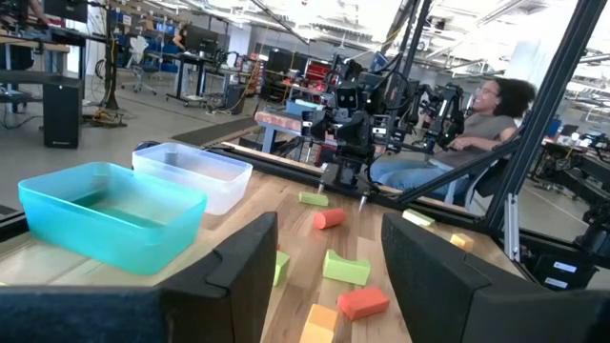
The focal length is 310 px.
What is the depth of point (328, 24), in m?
4.179
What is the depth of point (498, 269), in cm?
6.8
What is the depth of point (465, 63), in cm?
422.7
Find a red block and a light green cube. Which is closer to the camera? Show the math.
Red block: at (360, 303), depth ~ 37.0 cm
Light green cube: at (346, 271), depth ~ 42.3 cm
Compare the depths: 37.0 < 42.3
Answer: red block
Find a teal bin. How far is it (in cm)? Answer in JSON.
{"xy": [115, 227], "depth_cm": 32.8}
